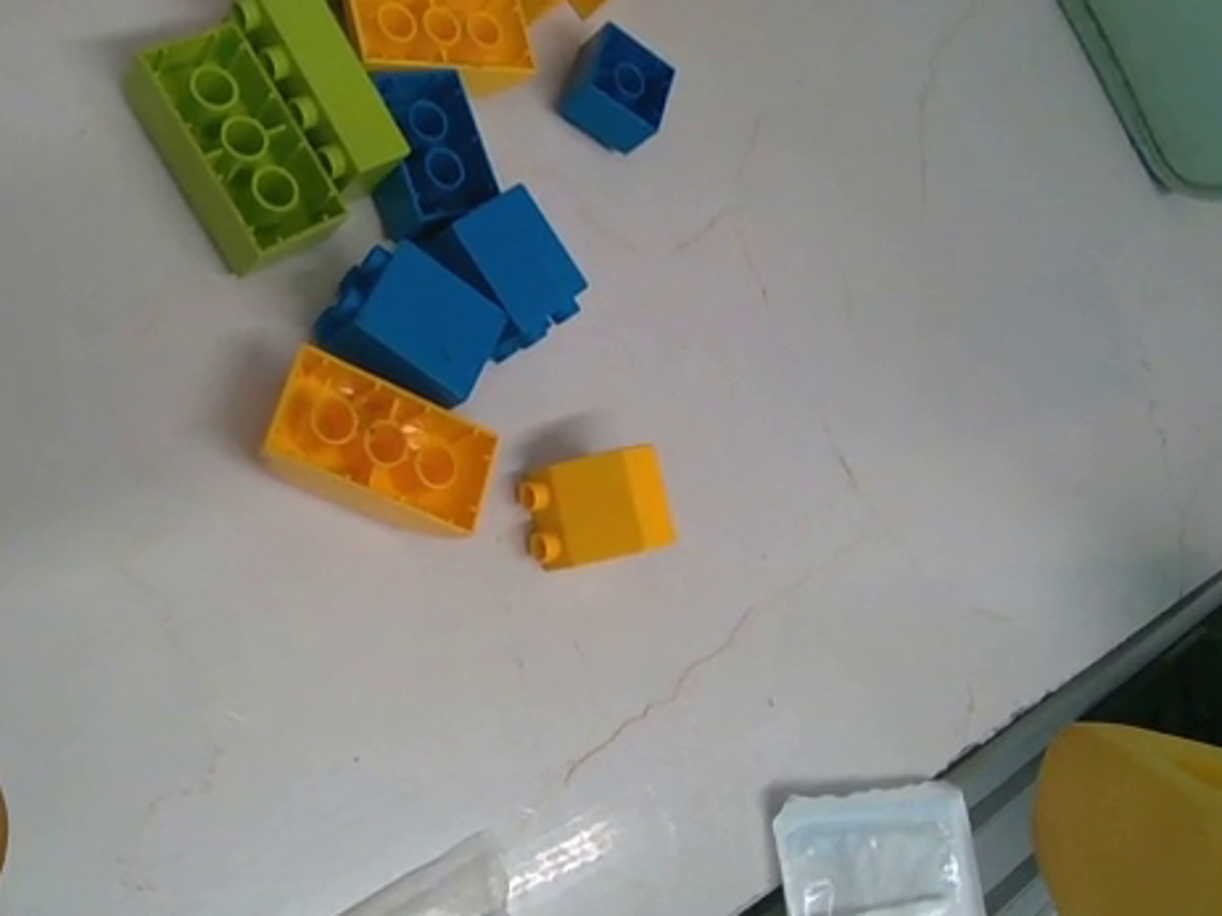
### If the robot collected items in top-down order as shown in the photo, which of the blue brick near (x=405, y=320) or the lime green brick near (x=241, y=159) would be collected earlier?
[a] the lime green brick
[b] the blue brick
a

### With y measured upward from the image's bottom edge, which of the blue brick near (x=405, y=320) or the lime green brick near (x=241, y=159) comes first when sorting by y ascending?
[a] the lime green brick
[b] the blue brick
b

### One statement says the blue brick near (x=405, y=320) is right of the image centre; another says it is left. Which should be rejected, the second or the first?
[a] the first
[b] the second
a

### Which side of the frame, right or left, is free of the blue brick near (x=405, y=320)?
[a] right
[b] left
a

